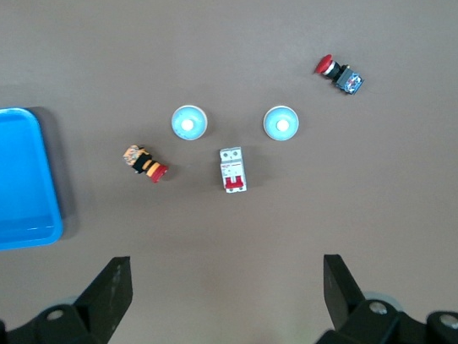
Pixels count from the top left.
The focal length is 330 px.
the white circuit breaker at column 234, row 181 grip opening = 1.5 inches.
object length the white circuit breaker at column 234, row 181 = 3.0 inches.
